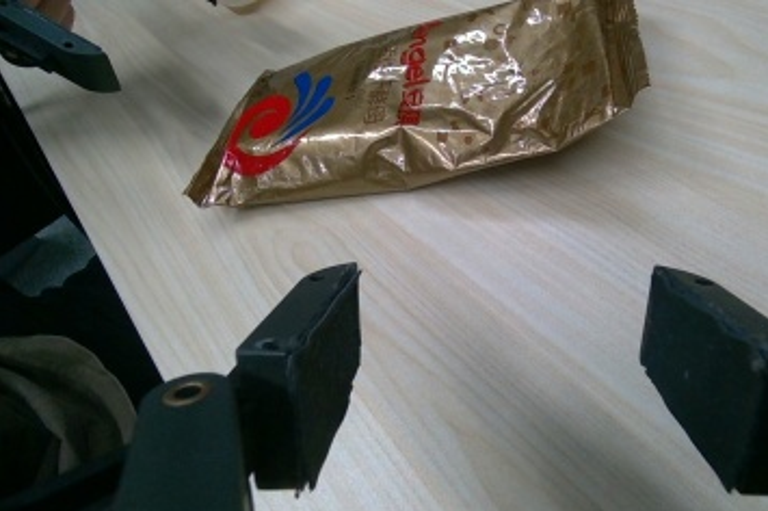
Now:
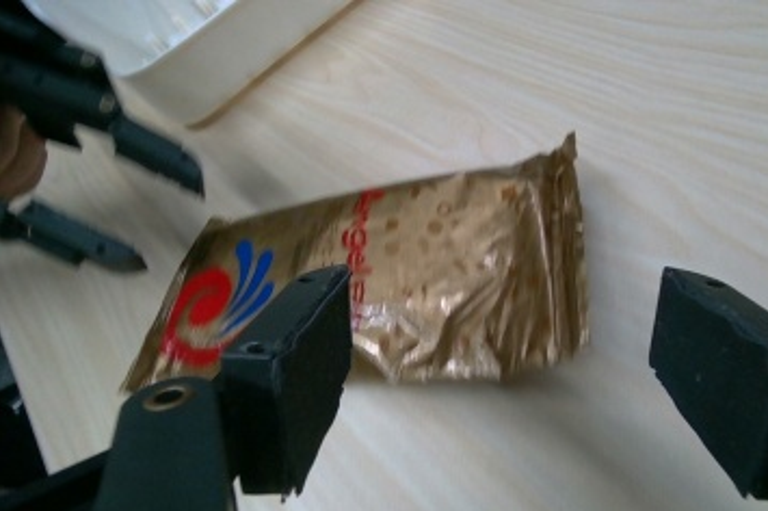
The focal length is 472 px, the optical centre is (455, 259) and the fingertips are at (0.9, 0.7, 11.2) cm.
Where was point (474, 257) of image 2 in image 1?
[530, 64]
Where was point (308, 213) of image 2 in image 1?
[363, 45]
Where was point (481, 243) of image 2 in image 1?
[537, 52]
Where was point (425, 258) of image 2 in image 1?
[481, 68]
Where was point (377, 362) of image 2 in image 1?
[435, 155]
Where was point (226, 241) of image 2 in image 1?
[281, 78]
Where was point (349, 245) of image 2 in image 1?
[407, 63]
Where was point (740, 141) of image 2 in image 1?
out of view
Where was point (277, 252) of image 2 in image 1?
[337, 75]
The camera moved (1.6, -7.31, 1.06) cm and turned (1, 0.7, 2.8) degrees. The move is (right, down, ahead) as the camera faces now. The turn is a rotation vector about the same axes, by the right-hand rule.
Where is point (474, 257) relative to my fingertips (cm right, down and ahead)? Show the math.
In image 1: (530, 64)
Lens distortion: small
Without the rotation = (530, 64) rotated by (-1, -0.7, -2.8) degrees = (514, 71)
Parallax in y = 71 − 257 = -186 px
Pixels from centre = 71 − 259 = -188 px
Depth = (focal length × move down − pixels from centre × move ahead) ÷ parallax = (472 × (-7.31) − (-188) × 1.06) ÷ (-186) = (-3450.32 − (-199.28)) ÷ (-186) = -3251.04 ÷ (-186) = 17.5 cm
Right of the camera = (x − centre x) × depth ÷ focal length = (474 − 455) × 17.5 ÷ 472 = 0.7 cm
Down from the camera = (y − centre y) × depth ÷ focal length = (257 − 259) × 17.5 ÷ 472 = -0.1 cm
From the fingertips = (right, down, depth) − fingertips = (0.7, -0.1, 17.5) − (0.9, 0.7, 11.2) = (-0.2, -0.8, 6.3) cm
If I closed now, would that point be between the fingertips? no
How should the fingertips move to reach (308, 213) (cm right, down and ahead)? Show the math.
In image 1: (363, 45)
Lens distortion: small
Without the rotation = (363, 45) rotated by (-1, -0.7, -2.8) degrees = (348, 59)
Parallax in y = 59 − 213 = -154 px
Pixels from centre = 59 − 259 = -200 px
Depth = (focal length × move down − pixels from centre × move ahead) ÷ parallax = (472 × (-7.31) − (-200) × 1.06) ÷ (-154) = (-3450.32 − (-212)) ÷ (-154) = -3238.32 ÷ (-154) = 21.0 cm
Right of the camera = (x − centre x) × depth ÷ focal length = (308 − 455) × 21.0 ÷ 472 = -6.5 cm
Down from the camera = (y − centre y) × depth ÷ focal length = (213 − 259) × 21.0 ÷ 472 = -2.0 cm
From the fingertips = (right, down, depth) − fingertips = (-6.5, -2.0, 21.0) − (0.9, 0.7, 11.2) = (-7.4, -2.7, 9.8) cm
If I closed now, would that point be between the fingertips? no
